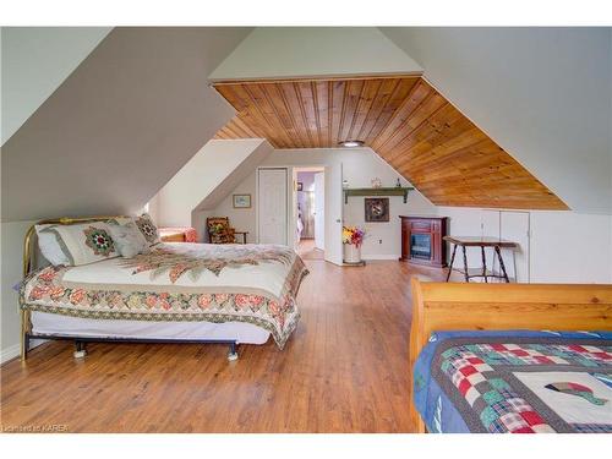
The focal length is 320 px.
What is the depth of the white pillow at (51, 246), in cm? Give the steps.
Edges: (42, 226), (61, 266)
Actual size ~ 36.1 cm
Size in pixels = sqrt((61 - 42)**2 + (266 - 226)**2) = 44 px
Distance from the camera = focal length * actual size / size in pixels = 320 * 36.1 / 44 = 262.5 cm
